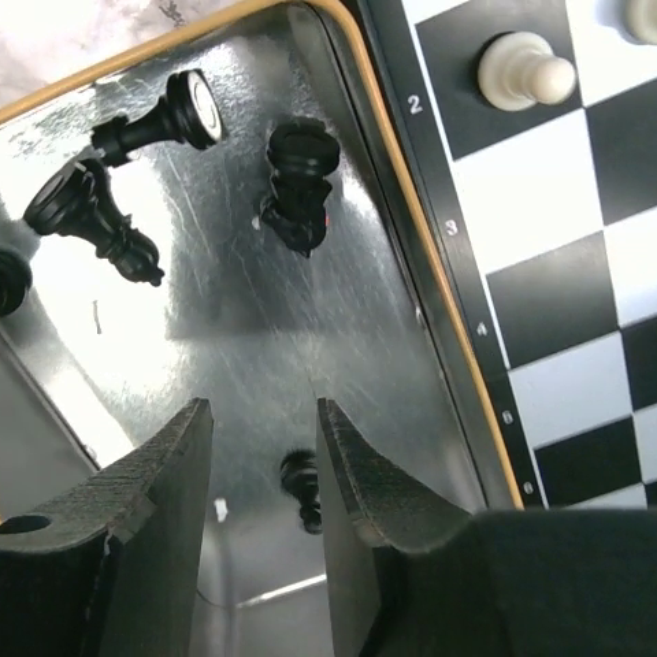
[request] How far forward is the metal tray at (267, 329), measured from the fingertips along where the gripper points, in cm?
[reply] Around 3.2cm forward.
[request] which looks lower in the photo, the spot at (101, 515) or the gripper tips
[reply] The spot at (101, 515) is lower in the photo.
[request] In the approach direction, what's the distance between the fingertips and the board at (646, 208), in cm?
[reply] I'd say 3.7cm.
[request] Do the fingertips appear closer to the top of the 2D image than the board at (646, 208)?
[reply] No.
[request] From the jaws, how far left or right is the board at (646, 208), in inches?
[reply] Roughly 3.8in to the right.
